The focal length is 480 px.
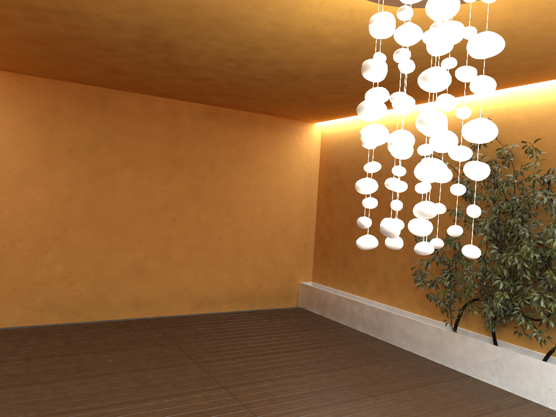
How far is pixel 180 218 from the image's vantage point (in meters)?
6.74

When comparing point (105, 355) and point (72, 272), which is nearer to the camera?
point (105, 355)

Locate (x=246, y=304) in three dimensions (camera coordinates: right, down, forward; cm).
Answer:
(-48, 147, 735)

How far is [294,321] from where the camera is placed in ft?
22.4

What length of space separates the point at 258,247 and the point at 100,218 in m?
2.36

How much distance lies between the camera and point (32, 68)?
211 inches

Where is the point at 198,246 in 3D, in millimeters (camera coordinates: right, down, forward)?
(-1140, 541, 6902)

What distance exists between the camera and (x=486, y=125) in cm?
218

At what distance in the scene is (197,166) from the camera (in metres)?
6.84

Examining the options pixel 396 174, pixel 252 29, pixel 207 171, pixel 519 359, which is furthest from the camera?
pixel 207 171

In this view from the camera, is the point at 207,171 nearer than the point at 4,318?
No

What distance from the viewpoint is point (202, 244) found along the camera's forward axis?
6.93 meters

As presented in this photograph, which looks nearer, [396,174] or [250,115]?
[396,174]

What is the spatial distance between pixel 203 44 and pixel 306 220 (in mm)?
4196

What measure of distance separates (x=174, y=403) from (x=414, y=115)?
174 inches

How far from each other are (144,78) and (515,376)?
16.3 ft

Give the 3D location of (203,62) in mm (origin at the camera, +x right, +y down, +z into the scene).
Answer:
(-719, -1419, 4670)

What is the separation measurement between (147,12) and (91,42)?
3.51 ft

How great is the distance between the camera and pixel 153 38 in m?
4.04

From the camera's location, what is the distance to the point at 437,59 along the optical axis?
4.13 metres

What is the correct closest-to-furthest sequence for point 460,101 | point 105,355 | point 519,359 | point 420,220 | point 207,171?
point 420,220 < point 519,359 < point 105,355 < point 460,101 < point 207,171

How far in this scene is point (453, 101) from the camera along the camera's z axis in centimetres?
258

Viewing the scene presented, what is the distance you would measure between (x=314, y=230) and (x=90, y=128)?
3758mm
